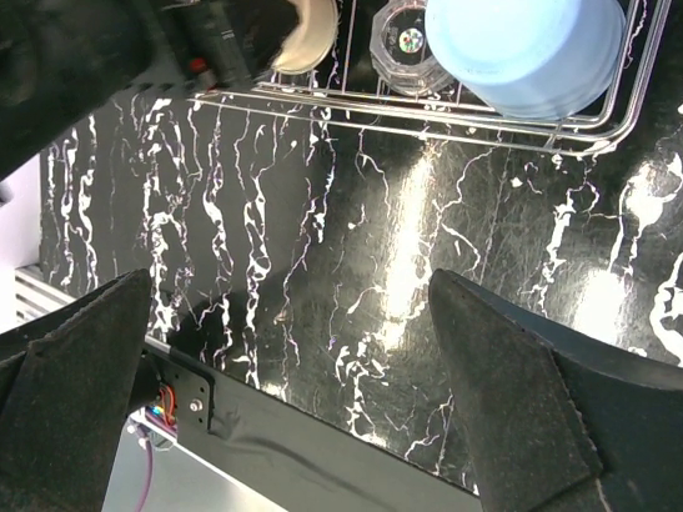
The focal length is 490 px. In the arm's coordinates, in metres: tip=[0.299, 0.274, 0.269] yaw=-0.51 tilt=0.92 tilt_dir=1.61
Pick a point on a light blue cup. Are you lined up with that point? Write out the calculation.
Light blue cup: at (523, 25)
Spot straight below the gripper: (487, 206)
Gap right in the picture ≈ 0.047 m
Gap up in the picture ≈ 0.087 m
Picture right, in the arm's axes = (cos(yaw), sin(yaw)) = (cos(-0.51), sin(-0.51)) = (0.873, -0.488)
Picture up, in the arm's axes = (-sin(yaw), cos(yaw)) = (0.488, 0.873)
Move = gap right × picture right + gap up × picture up = 0.047 × (0.873, -0.488) + 0.087 × (0.488, 0.873) = (0.083, 0.053) m
Target = tip + move = (0.299, 0.274) + (0.083, 0.053) = (0.382, 0.327) m
Distance to move = √(0.083² + 0.053²) = 0.098 m
Lined up (within 0.02 m)? 0.098 ≥ 0.02, so no
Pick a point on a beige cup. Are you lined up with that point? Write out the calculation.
Beige cup: at (310, 43)
Spot straight below the gripper: (487, 206)
Gap right in the picture ≈ -0.113 m
Gap up in the picture ≈ 0.119 m
Picture right, in the arm's axes = (cos(yaw), sin(yaw)) = (cos(-0.51), sin(-0.51)) = (0.873, -0.488)
Picture up, in the arm's axes = (-sin(yaw), cos(yaw)) = (0.488, 0.873)
Move = gap right × picture right + gap up × picture up = -0.113 × (0.873, -0.488) + 0.119 × (0.488, 0.873) = (-0.041, 0.159) m
Target = tip + move = (0.299, 0.274) + (-0.041, 0.159) = (0.258, 0.433) m
Distance to move = √((-0.041)² + 0.159²) = 0.164 m
Lined up (within 0.02 m)? 0.164 ≥ 0.02, so no
